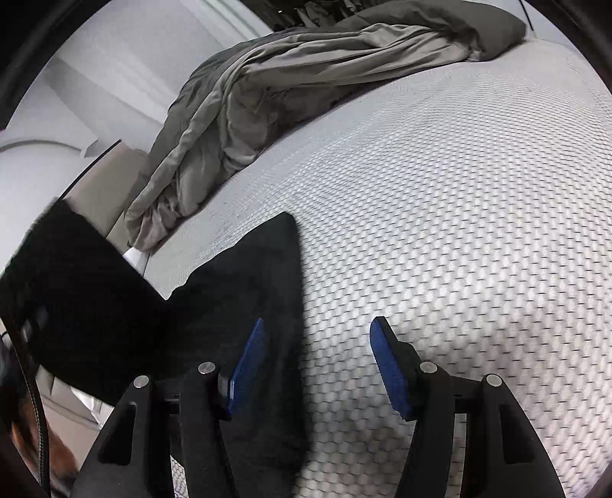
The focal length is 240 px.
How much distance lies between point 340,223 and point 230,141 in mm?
439

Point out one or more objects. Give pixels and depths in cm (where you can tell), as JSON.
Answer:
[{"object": "rumpled grey duvet", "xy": [291, 88], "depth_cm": 43.4}, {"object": "white mattress", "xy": [439, 215]}]

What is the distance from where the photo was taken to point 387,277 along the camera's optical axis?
168mm

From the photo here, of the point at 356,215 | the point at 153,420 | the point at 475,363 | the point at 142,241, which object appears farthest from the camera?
the point at 142,241

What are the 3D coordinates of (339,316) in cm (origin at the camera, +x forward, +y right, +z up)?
(17.5, 2.0, -4.3)

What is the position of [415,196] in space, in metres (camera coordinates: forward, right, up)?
(0.189, 0.091, 0.057)

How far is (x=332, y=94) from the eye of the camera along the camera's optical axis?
445mm

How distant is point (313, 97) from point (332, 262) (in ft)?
1.499

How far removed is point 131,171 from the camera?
123.9 centimetres

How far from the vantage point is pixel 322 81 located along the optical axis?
0.397 metres

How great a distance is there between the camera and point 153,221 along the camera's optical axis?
614 mm

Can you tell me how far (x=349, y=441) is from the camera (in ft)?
0.377

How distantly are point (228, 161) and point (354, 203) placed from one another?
464mm

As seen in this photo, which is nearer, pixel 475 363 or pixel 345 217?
pixel 475 363

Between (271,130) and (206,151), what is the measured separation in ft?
0.568

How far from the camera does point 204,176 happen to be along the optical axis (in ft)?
1.784

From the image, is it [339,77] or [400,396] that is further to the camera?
[339,77]

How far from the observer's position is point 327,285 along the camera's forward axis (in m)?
0.198
